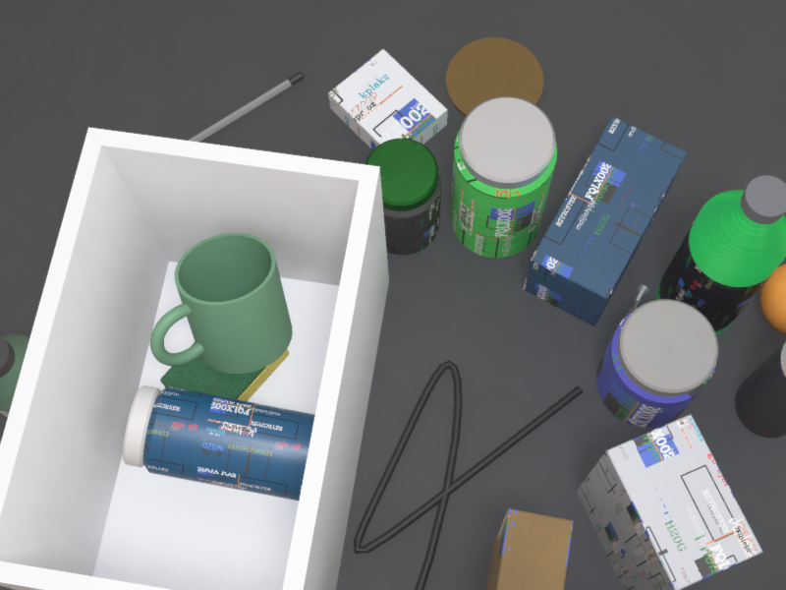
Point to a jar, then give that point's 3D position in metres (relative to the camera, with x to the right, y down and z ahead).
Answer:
(218, 441), at (-0.127, 0.106, 0.826)

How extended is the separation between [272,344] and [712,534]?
0.34 metres

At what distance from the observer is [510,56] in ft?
3.37

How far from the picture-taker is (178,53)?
104.2cm

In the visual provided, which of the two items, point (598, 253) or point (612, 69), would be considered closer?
point (598, 253)

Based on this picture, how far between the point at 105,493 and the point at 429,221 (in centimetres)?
33.3

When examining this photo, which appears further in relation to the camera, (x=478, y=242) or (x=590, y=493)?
(x=478, y=242)

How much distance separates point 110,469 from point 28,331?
5.94 inches

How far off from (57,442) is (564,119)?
517 millimetres

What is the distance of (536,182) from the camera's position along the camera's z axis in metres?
0.84

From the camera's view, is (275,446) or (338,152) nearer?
(275,446)

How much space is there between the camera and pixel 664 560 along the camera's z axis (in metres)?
0.73

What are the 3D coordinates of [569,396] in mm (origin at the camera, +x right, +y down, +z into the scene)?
(142, 82, 919)

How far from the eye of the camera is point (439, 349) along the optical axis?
942 millimetres

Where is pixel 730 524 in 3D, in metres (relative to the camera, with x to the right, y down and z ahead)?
(0.217, 0.148, 0.733)

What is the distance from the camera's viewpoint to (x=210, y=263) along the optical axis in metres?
0.88

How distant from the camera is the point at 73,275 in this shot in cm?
74.9

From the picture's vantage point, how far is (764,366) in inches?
33.06
